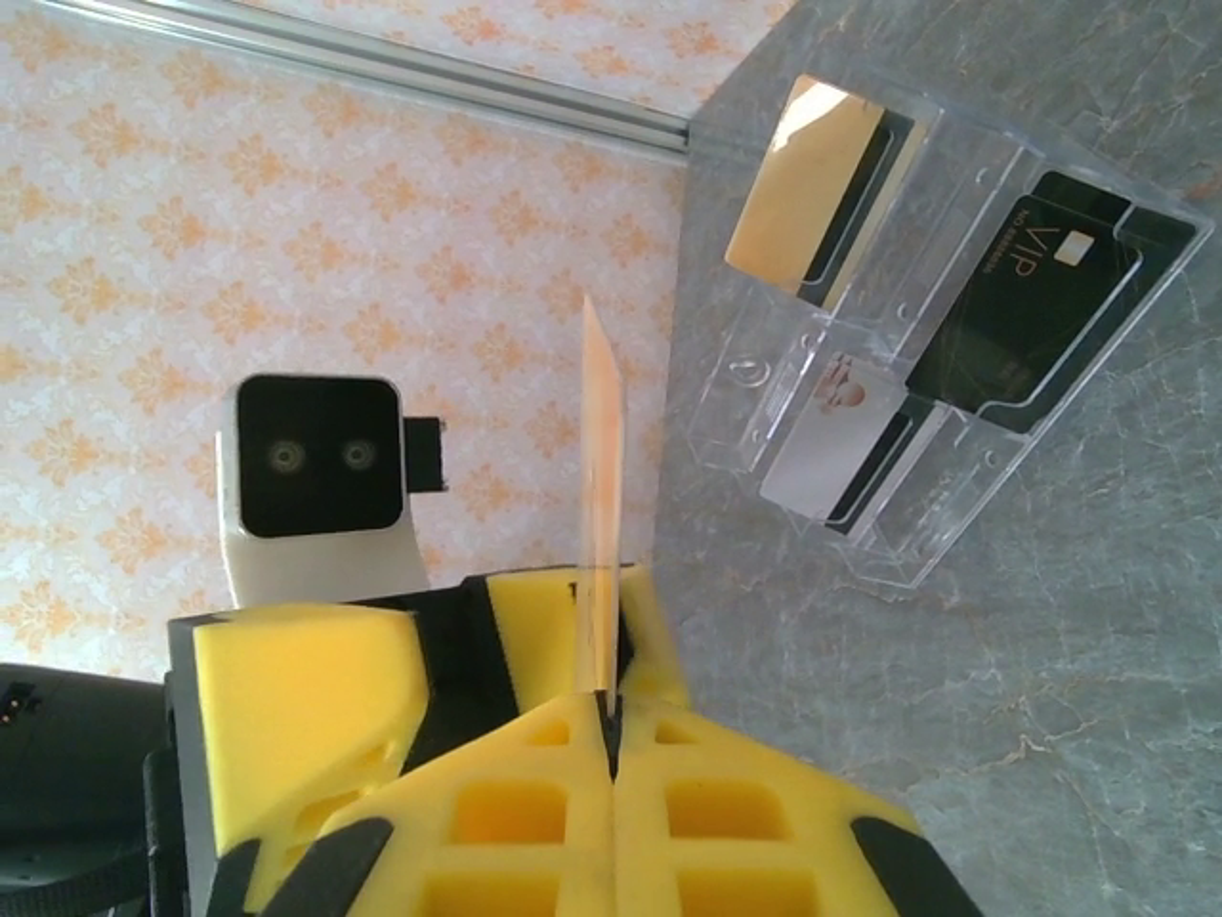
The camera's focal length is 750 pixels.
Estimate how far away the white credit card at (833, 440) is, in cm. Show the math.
Physical size ≈ 3.6 cm
Edges: (798, 421), (865, 457)
Size in the image = √((865 - 798)² + (457 - 421)²) = 76 px
Distance from the camera = focal length × physical size / size in the image = 750 × 3.6 / 76 = 35.5 cm
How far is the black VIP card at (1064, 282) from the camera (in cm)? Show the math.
Physical size ≈ 9.2 cm
Edges: (983, 415), (1118, 197)
Size in the image = √((1118 - 983)² + (415 - 197)²) = 256 px
Distance from the camera = focal length × physical size / size in the image = 750 × 9.2 / 256 = 27.0 cm
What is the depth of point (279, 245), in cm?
70.3
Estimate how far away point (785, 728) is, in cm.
46.6
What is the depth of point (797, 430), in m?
0.35
